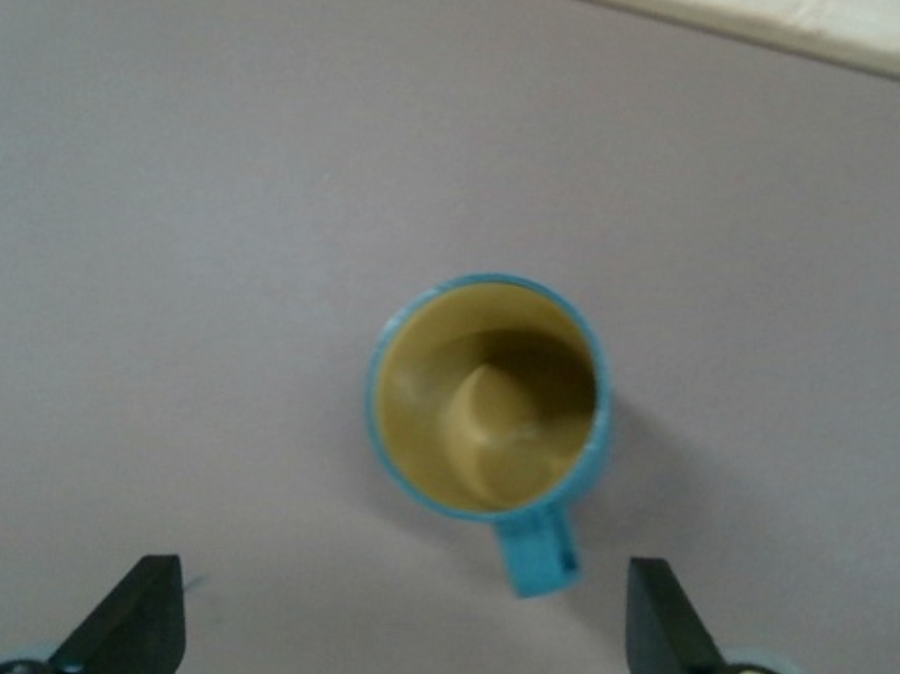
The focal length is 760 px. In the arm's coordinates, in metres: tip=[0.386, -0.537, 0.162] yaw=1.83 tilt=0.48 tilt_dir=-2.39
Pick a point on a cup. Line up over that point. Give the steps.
Cup: at (487, 400)
Where the gripper would land: (525, 586)
Offset right in the image ≈ -0.013 m
Offset up in the image ≈ 0.081 m
Image right, in the arm's axes = (cos(yaw), sin(yaw)) = (cos(1.83), sin(1.83)) = (-0.256, 0.967)
Image up, in the arm's axes = (-sin(yaw), cos(yaw)) = (-0.967, -0.256)
Move = offset right × image right + offset up × image up = -0.013 × (-0.256, 0.967) + 0.081 × (-0.967, -0.256) = (-0.075, -0.033) m
Target = tip + move = (0.386, -0.537) + (-0.075, -0.033) = (0.311, -0.570) m
Length of the move = √((-0.075)² + (-0.033)²) = 0.082 m
Lined up before the move (within 0.02 m)? 0.082 ≥ 0.02, so no
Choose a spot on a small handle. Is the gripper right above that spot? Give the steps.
Small handle: at (534, 540)
Where the gripper would land: (525, 586)
Offset right in the image ≈ 0.017 m
Offset up in the image ≈ 0.015 m
Image right, in the arm's axes = (cos(yaw), sin(yaw)) = (cos(1.83), sin(1.83)) = (-0.256, 0.967)
Image up, in the arm's axes = (-sin(yaw), cos(yaw)) = (-0.967, -0.256)
Move = offset right × image right + offset up × image up = 0.017 × (-0.256, 0.967) + 0.015 × (-0.967, -0.256) = (-0.019, 0.013) m
Target = tip + move = (0.386, -0.537) + (-0.019, 0.013) = (0.367, -0.524) m
Length of the move = √((-0.019)² + 0.013²) = 0.023 m
Lined up (within 0.02 m)? 0.023 ≥ 0.02, so no
